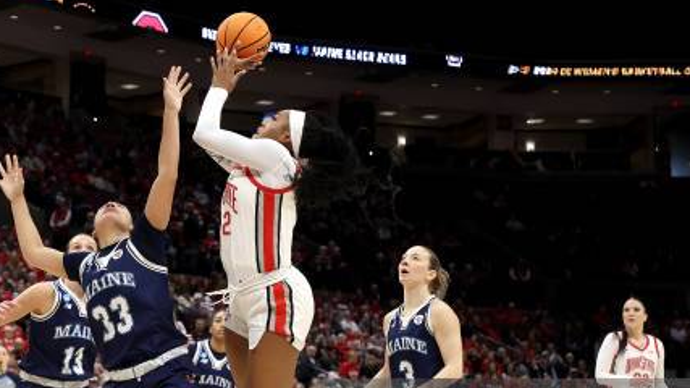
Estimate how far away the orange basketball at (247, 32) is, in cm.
724.6
